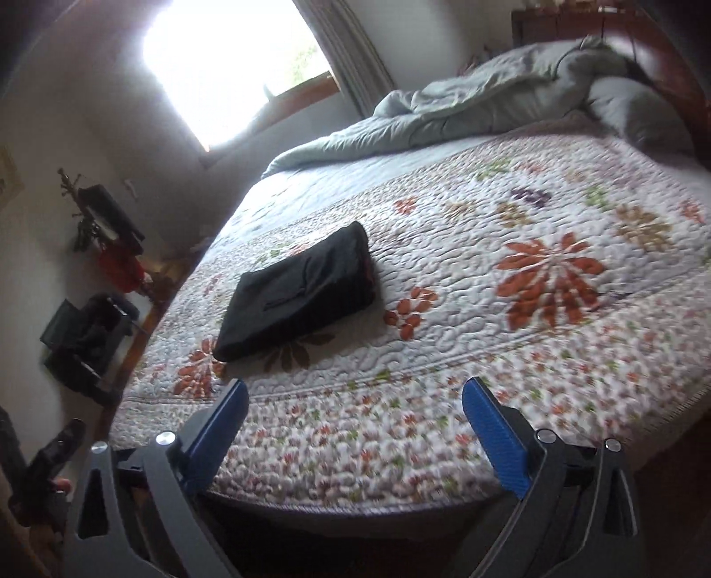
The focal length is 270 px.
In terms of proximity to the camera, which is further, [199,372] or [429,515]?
[199,372]

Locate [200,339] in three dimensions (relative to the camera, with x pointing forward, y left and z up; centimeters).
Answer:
(55.1, 35.8, -8.4)

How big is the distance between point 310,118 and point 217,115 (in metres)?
0.945

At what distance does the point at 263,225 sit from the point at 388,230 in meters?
0.605

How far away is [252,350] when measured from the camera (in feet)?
1.353

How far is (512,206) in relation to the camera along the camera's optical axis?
397 mm

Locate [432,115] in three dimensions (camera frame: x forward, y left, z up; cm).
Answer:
(78.4, -27.3, 67.2)

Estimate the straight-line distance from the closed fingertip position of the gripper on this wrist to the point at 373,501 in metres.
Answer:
0.169

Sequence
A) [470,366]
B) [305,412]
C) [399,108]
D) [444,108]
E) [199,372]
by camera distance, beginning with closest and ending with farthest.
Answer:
[470,366] < [305,412] < [199,372] < [444,108] < [399,108]

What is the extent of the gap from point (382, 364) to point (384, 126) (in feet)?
3.420

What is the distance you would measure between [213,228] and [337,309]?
2.756 m

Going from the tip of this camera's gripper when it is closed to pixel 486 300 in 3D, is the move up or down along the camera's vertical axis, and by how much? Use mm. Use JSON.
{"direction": "up", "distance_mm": 40}

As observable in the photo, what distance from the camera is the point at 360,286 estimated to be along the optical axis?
0.393 metres

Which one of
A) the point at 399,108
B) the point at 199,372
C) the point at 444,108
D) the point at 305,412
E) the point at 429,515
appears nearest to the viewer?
the point at 429,515

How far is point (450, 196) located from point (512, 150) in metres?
0.271

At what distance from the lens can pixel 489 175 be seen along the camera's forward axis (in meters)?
0.500

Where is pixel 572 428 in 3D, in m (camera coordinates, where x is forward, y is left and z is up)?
(0.168, -0.194, -0.113)

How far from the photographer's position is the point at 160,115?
1649mm

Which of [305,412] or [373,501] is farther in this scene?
[305,412]

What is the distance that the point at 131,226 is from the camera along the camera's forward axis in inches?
64.00

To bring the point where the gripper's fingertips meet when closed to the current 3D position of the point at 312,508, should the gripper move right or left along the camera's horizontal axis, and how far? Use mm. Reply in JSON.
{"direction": "left", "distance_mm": 47}

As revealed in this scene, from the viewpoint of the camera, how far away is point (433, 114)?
0.780 meters

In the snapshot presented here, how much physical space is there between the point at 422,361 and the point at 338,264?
0.666ft

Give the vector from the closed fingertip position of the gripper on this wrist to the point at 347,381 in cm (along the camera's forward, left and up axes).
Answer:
(19.2, 1.2, -5.8)

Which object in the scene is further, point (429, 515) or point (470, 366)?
point (470, 366)

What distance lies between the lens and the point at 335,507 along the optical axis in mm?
215

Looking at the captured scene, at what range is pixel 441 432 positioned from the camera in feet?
0.759
